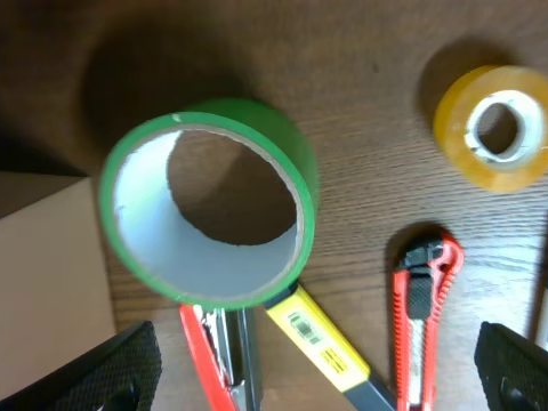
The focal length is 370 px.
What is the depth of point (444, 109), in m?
0.172
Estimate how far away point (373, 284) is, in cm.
22.0
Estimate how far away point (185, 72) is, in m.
0.180
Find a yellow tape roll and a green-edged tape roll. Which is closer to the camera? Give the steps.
Yellow tape roll: at (513, 86), depth ≈ 15.7 cm
Green-edged tape roll: at (208, 273), depth ≈ 18.2 cm
Comparison: 15.7 < 18.2
Closer to the camera: yellow tape roll
